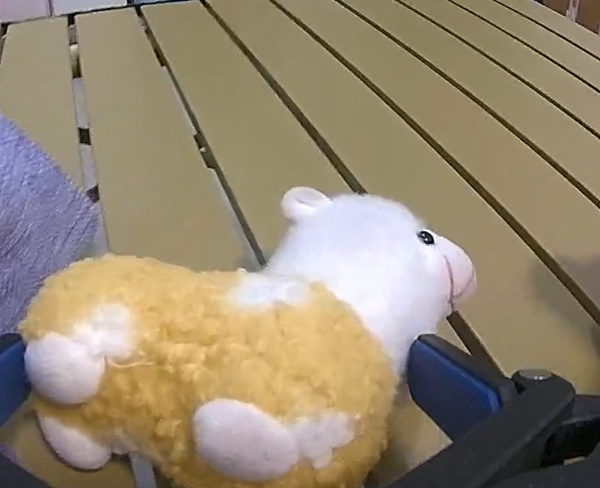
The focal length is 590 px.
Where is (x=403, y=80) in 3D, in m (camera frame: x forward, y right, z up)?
(0.368, 0.069, 0.104)

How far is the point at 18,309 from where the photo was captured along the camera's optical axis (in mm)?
167

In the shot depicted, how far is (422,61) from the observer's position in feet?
1.302

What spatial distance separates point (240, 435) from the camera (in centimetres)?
11.2

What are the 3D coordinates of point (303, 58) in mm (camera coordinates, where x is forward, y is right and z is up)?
(386, 4, 125)

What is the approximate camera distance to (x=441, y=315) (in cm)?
16.9

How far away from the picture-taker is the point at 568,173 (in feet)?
0.966

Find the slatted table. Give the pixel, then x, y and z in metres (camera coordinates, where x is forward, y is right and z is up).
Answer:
(304, 111), at (0.326, 0.003, 0.074)

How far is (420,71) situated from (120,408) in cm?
32.6

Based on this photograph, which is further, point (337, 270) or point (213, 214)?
point (213, 214)

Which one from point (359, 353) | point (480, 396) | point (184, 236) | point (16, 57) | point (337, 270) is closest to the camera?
point (480, 396)

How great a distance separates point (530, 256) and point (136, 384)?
0.179 meters

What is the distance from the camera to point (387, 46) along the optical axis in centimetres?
41.6

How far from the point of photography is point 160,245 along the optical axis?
23.2 centimetres

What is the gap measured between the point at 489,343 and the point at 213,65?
26.1 centimetres

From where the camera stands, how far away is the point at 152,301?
13.1cm

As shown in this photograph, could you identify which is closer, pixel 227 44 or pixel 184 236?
pixel 184 236

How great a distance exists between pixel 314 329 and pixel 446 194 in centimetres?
16.5

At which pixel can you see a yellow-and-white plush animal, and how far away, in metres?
(225, 355), 0.120 metres
